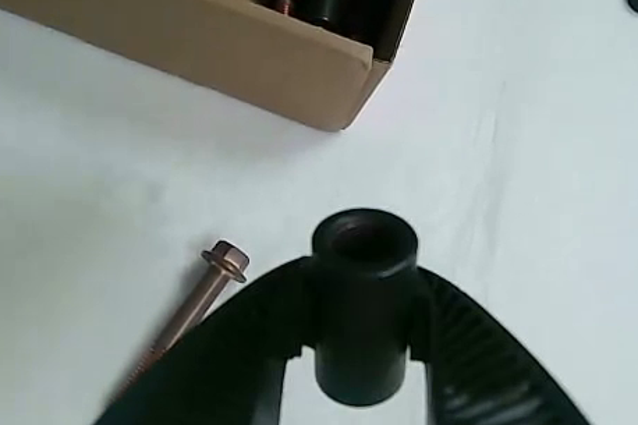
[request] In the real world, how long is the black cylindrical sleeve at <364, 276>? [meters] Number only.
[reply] 0.04
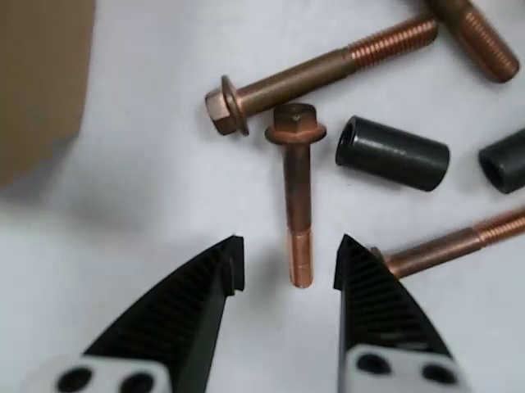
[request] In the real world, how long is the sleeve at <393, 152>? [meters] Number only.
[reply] 0.04
